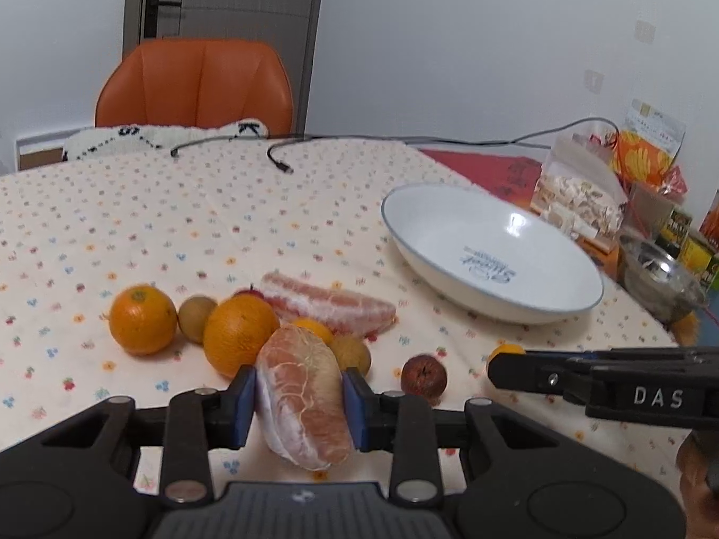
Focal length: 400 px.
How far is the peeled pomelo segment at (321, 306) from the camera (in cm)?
25.2
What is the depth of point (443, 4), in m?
0.970
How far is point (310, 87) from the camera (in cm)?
176.5
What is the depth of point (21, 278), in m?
0.241
